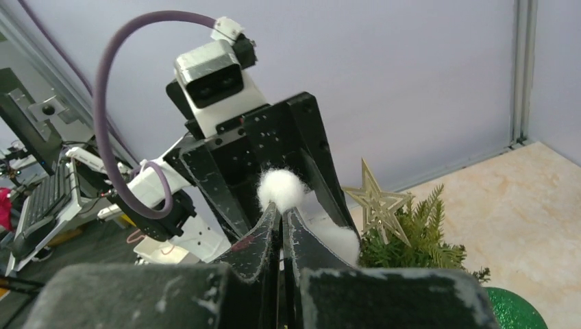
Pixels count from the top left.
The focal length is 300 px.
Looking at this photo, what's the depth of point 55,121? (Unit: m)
0.715
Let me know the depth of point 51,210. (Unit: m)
0.696
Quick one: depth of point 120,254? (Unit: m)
2.490
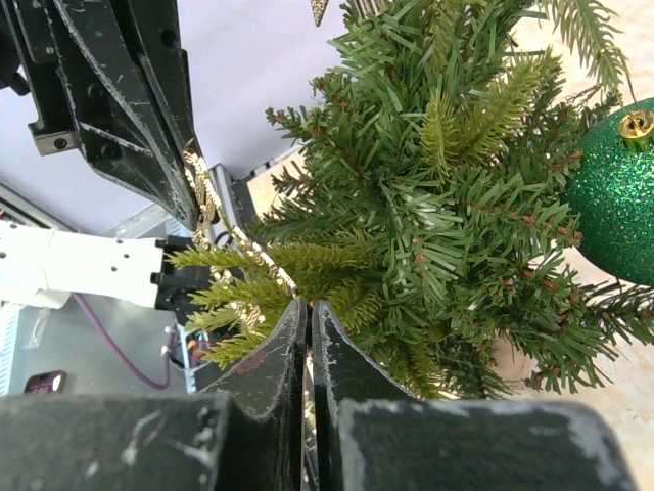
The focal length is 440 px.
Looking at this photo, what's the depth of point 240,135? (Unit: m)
0.765
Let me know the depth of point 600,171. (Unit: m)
0.167
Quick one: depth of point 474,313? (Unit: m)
0.164
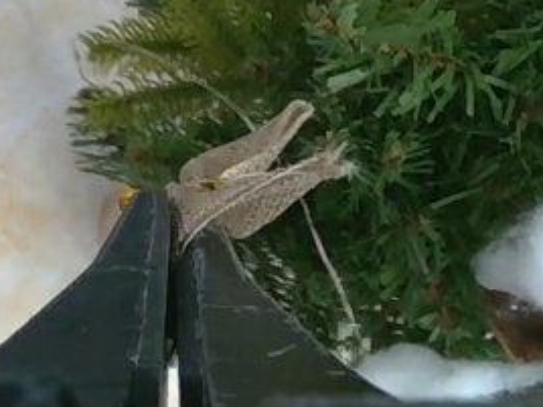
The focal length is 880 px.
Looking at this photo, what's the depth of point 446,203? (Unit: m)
0.244
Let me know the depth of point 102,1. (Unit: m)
0.555
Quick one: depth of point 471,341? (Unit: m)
0.249
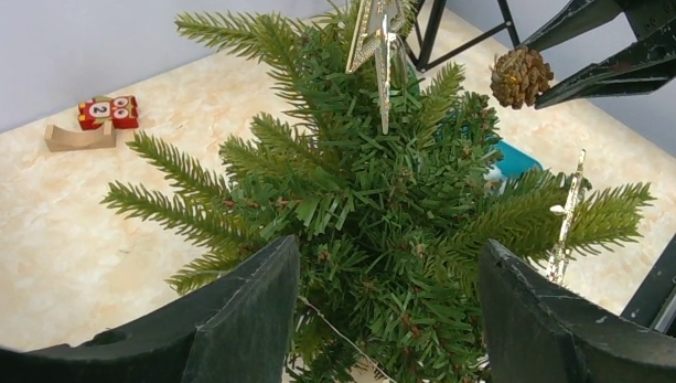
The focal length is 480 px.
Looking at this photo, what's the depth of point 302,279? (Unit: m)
0.216
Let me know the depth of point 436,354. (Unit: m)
0.218
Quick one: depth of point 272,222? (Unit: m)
0.206
